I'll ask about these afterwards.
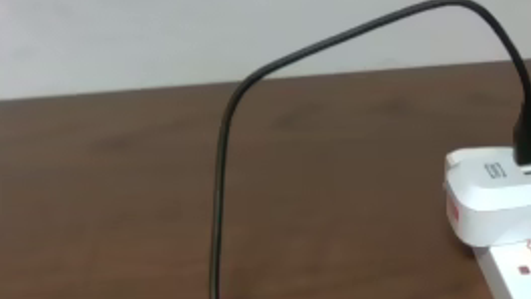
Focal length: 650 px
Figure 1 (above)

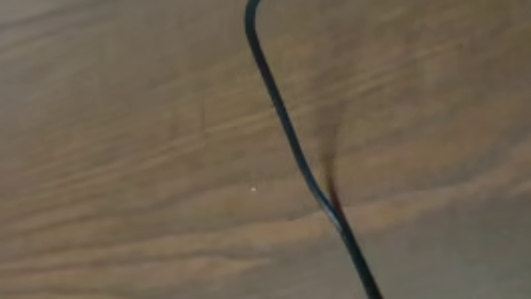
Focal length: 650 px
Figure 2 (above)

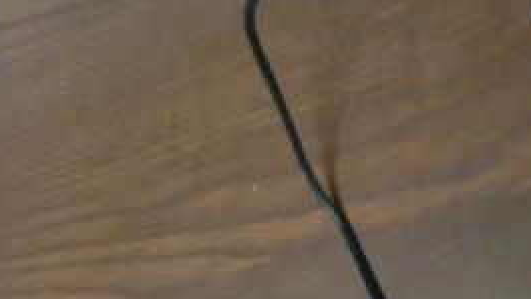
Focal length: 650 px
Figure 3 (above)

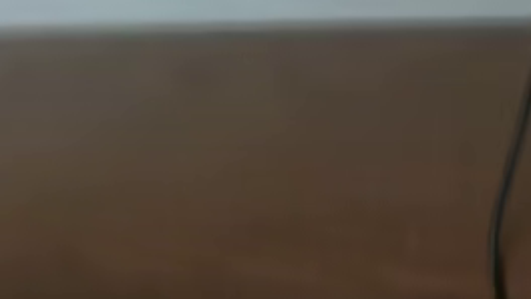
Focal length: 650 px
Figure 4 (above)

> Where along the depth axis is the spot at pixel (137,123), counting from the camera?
54.5cm
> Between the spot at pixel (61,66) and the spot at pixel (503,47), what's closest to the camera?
the spot at pixel (503,47)
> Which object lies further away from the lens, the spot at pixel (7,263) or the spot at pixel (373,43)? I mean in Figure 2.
the spot at pixel (7,263)
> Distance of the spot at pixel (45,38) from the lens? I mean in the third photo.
49.1cm
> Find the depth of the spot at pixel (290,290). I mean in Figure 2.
36.8cm
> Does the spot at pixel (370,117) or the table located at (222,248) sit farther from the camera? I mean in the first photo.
the spot at pixel (370,117)
